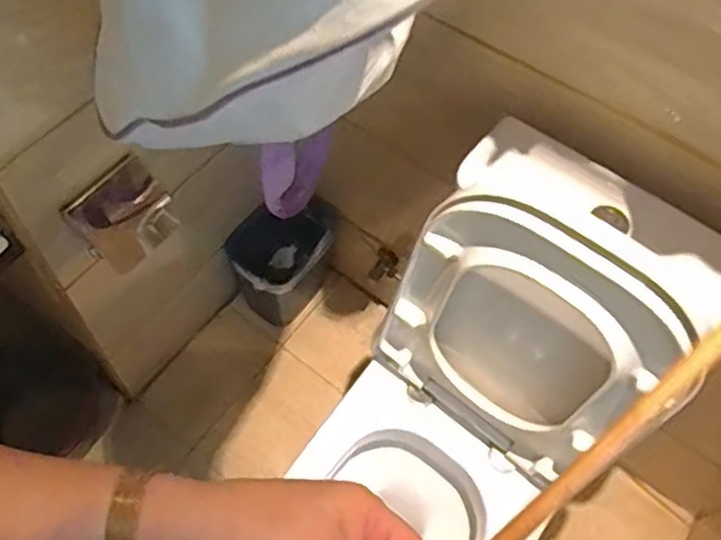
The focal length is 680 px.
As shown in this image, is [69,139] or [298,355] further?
[298,355]

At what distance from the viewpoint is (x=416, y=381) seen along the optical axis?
43.47 inches

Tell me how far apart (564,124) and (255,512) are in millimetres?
963

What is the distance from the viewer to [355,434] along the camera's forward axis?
1121 mm

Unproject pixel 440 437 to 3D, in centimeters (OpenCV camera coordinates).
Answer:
(12.0, 26.0, 110.7)

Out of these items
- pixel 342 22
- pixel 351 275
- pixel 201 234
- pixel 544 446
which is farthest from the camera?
pixel 351 275

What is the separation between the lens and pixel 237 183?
4.066 ft

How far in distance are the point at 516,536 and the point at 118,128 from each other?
354 millimetres

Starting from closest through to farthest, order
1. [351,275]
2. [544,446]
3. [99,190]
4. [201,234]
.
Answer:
[99,190] → [544,446] → [201,234] → [351,275]

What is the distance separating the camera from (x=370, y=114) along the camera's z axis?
1.373m

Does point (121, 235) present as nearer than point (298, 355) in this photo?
Yes

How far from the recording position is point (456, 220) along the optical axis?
0.818 metres

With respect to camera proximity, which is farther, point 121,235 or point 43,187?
point 121,235

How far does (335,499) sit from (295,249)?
1.277m

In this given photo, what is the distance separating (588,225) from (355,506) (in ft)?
1.963

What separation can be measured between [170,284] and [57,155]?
1.771 feet

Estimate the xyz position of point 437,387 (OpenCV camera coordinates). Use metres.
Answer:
(0.114, 0.181, 1.097)

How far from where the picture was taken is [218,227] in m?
1.317

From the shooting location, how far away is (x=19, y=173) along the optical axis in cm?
79.4

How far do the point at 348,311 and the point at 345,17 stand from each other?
4.460 feet

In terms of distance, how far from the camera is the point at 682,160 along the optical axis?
1.051m

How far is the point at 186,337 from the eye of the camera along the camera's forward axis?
1.519 metres

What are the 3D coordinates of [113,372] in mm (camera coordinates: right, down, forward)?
(-507, 210, 1365)
